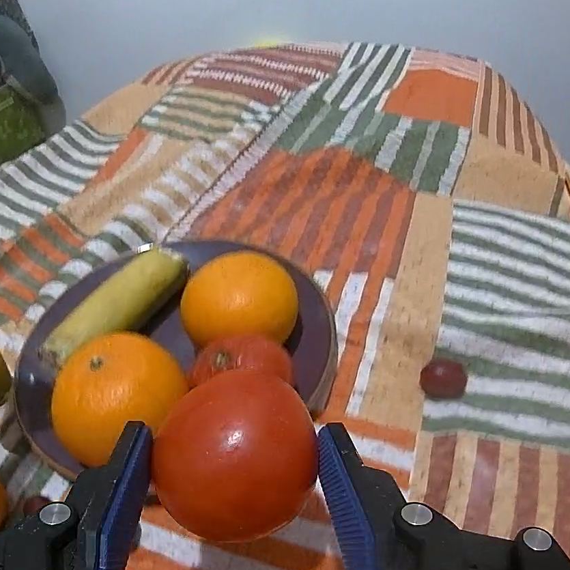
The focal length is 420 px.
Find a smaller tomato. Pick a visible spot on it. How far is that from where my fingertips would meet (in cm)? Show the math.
Where the fingertips would meet: pixel (235, 448), depth ≈ 12.9 cm
Smaller tomato: pixel (234, 351), depth ≈ 18.6 cm
Forward = object depth - fingertip depth = 18.6 - 12.9 = 5.7 cm
Right of the fingertips ≈ 0.0 cm
Down from the fingertips ≈ -2.8 cm
Straight-line distance = √(forward² + right² + down²) = √(5.7² + 0.0² + (-2.8)²) = 6.4 cm
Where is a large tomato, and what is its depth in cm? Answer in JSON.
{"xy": [234, 450], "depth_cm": 10.3}
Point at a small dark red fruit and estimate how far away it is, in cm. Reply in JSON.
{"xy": [442, 379], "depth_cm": 20.9}
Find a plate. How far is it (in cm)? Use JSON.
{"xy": [313, 349], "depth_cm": 22.7}
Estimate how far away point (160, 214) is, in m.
0.356
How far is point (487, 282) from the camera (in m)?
0.254
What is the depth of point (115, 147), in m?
0.479
